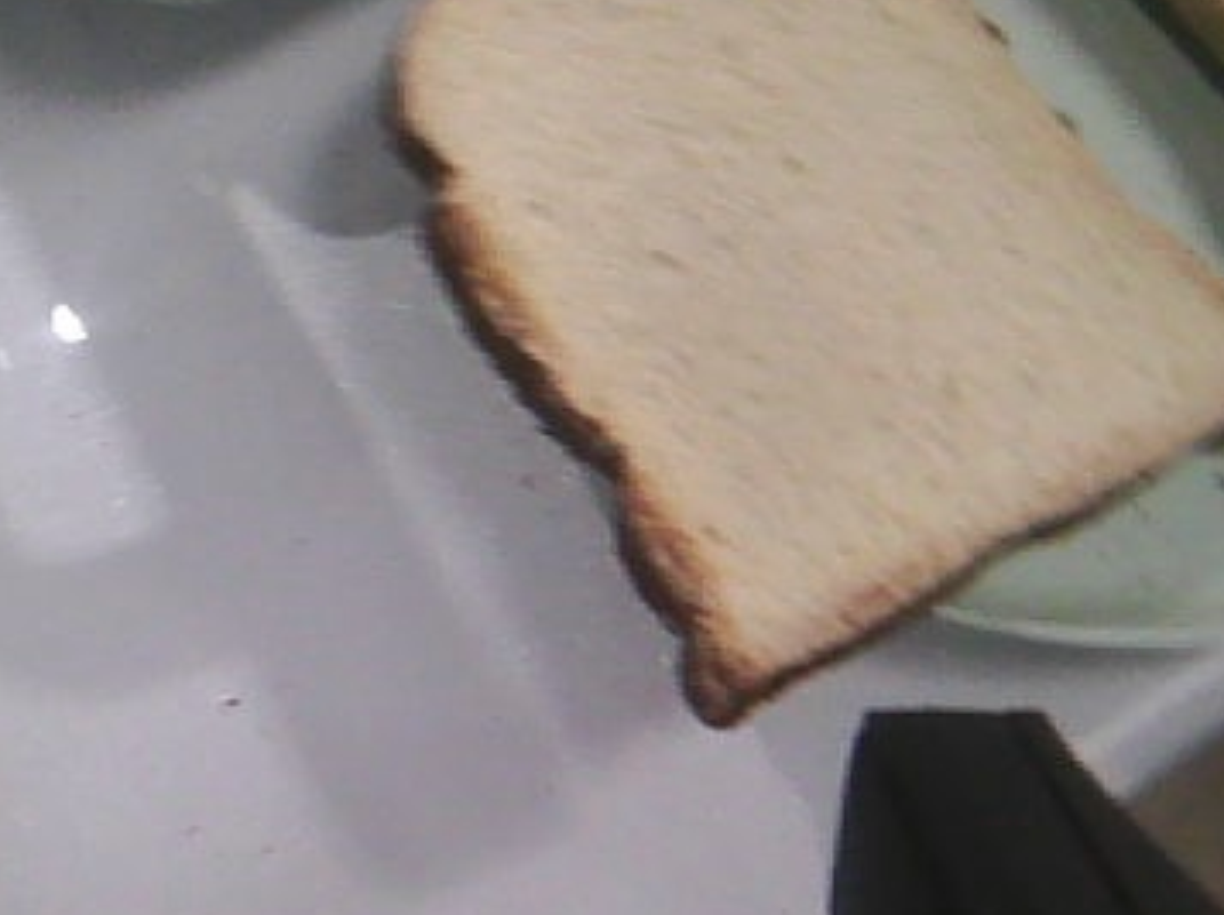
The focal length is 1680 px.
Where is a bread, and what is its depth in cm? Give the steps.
Location: (773, 224)
Opposite edges: (518, 375), (1022, 83)
Apparent size = √((1022 − 518)² + (375 − 83)²) = 582 px
True size ≈ 9.6 cm
Depth = focal length × true size ÷ apparent size = 1680 × 9.6 ÷ 582 = 27.7 cm
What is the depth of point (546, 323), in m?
0.260
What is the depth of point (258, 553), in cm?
30.3
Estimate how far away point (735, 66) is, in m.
0.280
